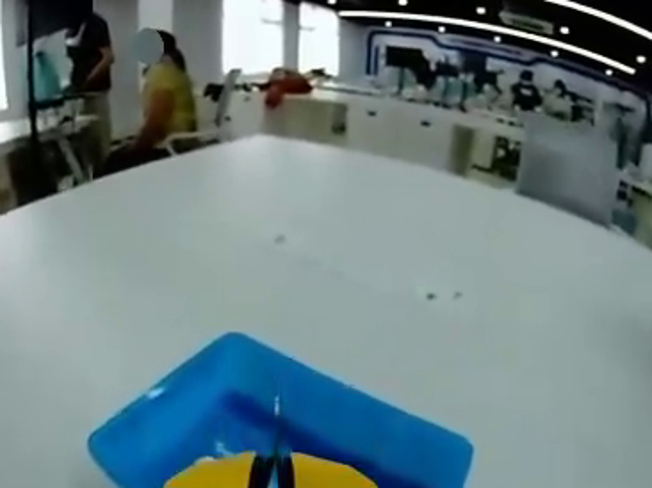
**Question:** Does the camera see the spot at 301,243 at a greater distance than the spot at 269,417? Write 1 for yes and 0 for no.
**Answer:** 1

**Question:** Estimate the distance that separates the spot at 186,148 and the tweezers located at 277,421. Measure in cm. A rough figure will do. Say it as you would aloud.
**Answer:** one hundred eighty-eight centimetres

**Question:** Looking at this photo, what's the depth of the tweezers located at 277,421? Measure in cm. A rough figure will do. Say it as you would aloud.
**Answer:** twenty-two centimetres

